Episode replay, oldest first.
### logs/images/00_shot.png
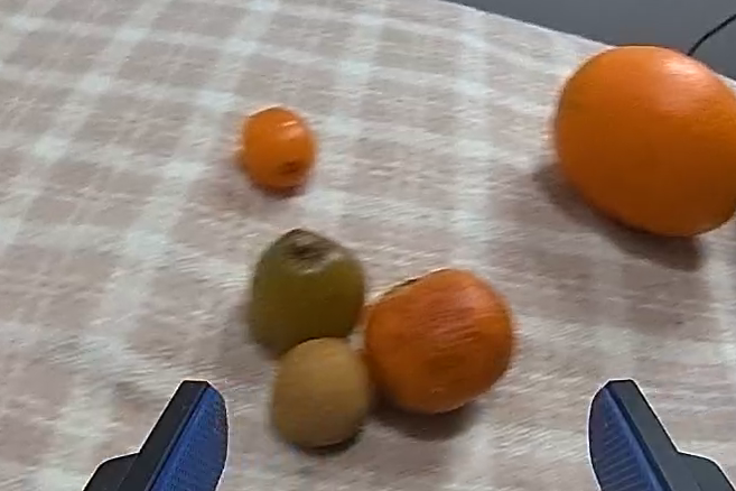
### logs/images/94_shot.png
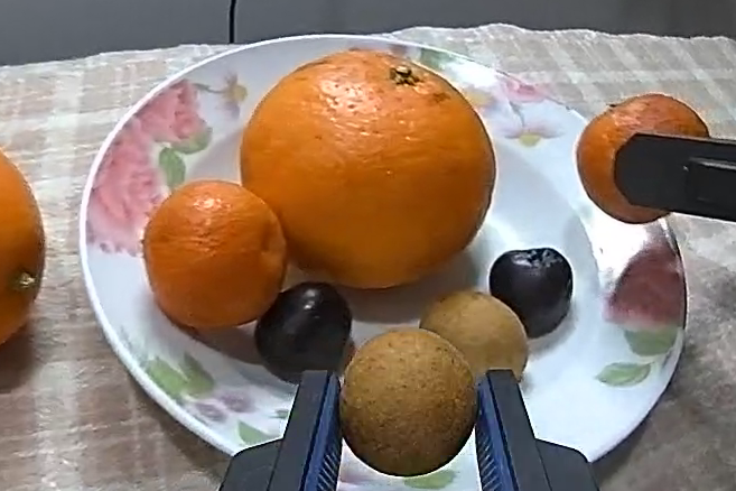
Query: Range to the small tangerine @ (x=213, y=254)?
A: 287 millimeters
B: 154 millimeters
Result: B: 154 millimeters
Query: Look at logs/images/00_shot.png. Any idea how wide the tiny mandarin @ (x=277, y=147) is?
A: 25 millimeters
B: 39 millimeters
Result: A: 25 millimeters
